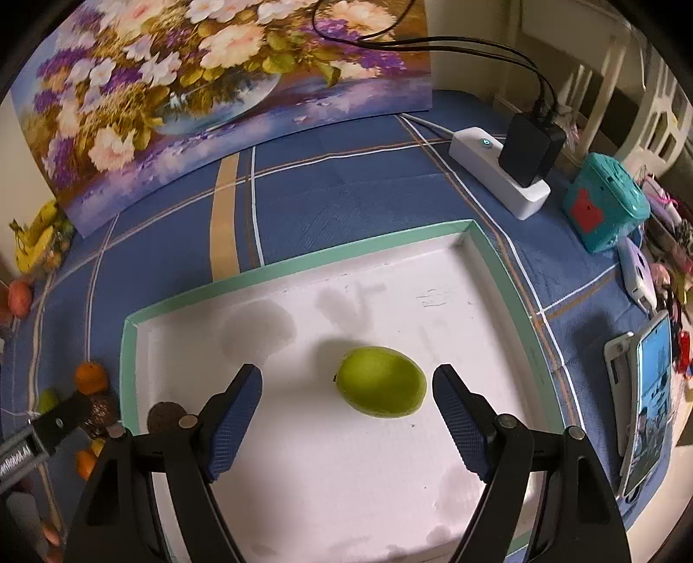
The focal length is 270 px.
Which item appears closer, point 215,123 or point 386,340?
point 386,340

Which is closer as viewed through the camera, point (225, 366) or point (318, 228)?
point (225, 366)

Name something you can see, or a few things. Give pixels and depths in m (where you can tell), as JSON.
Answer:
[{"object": "teal box", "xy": [607, 208]}, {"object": "phone", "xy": [650, 389]}, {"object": "flower painting", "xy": [195, 86]}, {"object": "green fruit", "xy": [381, 380], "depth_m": 0.125}, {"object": "tray", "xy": [303, 264], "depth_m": 0.172}]

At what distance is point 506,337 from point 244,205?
24.3cm

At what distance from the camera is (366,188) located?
0.734 feet

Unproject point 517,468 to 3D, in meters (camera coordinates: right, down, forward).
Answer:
(0.045, 0.045, 0.047)

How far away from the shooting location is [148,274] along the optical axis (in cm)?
20.8

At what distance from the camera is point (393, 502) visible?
4.88 inches

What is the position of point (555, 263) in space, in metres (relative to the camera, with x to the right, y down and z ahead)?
(0.185, -0.030, 0.178)

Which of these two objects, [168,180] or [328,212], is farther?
[168,180]

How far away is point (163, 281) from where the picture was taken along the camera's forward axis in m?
0.201

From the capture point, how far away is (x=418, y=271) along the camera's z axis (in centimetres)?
18.6

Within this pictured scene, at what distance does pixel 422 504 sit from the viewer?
121 millimetres

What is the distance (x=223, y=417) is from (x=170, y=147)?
0.331 m

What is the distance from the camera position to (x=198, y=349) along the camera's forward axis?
6.90 inches

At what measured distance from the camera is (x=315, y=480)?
0.134 meters

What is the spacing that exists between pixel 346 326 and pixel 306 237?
3.09 inches

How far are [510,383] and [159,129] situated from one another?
430 millimetres
